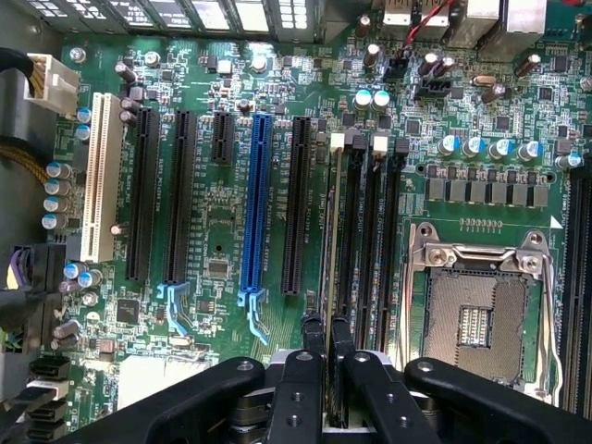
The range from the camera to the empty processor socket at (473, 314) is 0.184m.
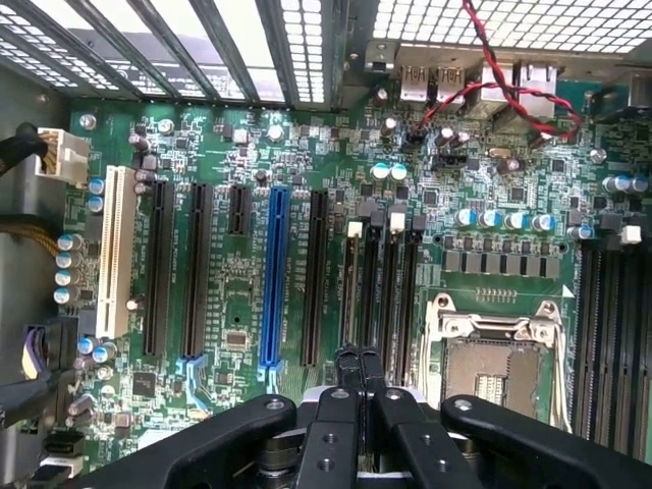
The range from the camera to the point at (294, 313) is 0.210m.
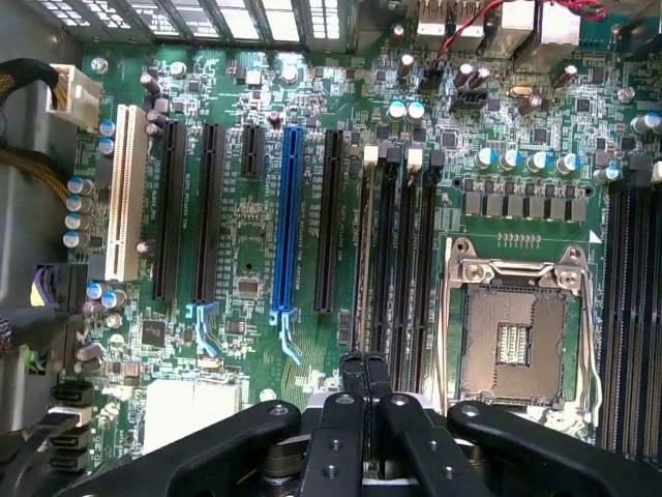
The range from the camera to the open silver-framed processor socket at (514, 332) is 0.201m.
